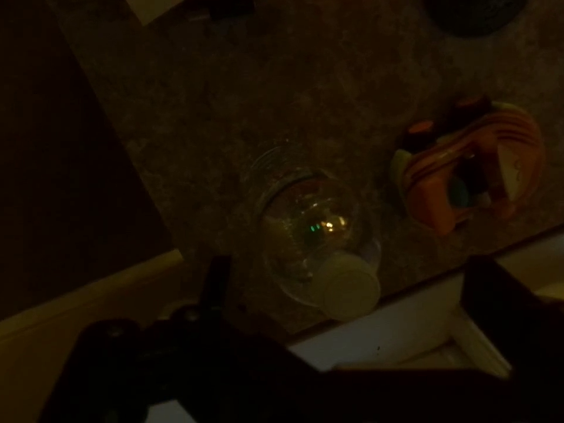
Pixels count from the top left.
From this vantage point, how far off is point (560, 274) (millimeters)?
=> ~476 millimetres.
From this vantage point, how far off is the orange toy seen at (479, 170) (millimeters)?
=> ~323 millimetres.
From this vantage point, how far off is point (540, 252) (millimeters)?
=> ~472 millimetres.
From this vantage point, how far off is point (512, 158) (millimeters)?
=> ~320 millimetres.
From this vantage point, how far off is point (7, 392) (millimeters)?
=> ~700 millimetres.
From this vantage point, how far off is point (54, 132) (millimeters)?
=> ~818 millimetres.
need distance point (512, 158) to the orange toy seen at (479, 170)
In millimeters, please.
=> ~24 millimetres.
